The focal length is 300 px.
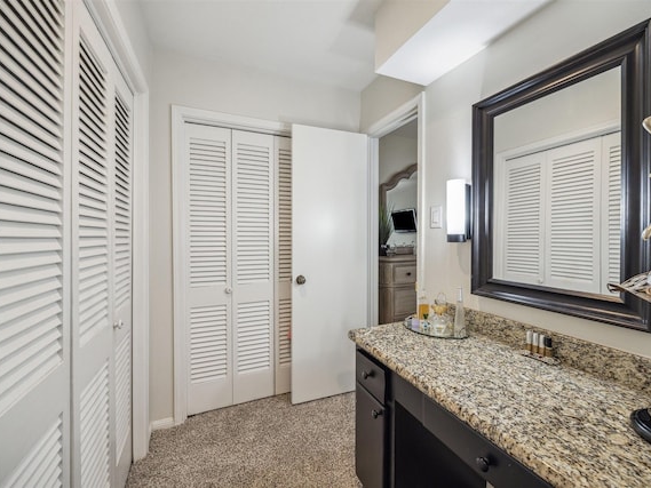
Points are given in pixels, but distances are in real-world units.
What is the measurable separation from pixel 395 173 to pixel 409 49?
2108 millimetres

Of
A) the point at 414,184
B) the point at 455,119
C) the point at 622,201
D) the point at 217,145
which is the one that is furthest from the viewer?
the point at 414,184

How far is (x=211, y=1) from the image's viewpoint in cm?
161

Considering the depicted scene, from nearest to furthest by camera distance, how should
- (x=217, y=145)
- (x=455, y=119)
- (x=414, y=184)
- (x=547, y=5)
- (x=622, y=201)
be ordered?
(x=622, y=201), (x=547, y=5), (x=455, y=119), (x=217, y=145), (x=414, y=184)

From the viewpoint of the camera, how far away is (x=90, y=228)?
1.16m

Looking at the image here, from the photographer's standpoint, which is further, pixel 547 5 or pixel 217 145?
pixel 217 145

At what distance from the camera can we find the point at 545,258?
1.17 meters

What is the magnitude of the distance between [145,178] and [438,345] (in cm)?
185

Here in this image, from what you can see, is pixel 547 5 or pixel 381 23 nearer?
pixel 547 5

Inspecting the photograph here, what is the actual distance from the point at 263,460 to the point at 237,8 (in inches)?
99.3

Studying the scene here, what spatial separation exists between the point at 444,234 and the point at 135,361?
191cm

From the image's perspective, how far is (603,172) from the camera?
97cm

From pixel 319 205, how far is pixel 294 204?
0.20 meters

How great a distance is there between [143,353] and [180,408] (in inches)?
21.9

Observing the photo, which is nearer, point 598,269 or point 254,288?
point 598,269

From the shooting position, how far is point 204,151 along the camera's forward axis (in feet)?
7.21

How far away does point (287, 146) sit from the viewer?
245 centimetres

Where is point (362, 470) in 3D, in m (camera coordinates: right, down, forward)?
(0.18, 1.08, 1.43)

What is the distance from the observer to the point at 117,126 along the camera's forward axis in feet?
4.90

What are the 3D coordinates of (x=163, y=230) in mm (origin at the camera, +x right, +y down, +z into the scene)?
(-1089, -92, 2044)

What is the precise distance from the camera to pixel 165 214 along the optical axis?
6.72 feet

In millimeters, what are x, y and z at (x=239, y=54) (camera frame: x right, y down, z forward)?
(-589, -1309, 2086)

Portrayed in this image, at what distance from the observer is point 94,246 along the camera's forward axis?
3.86 feet
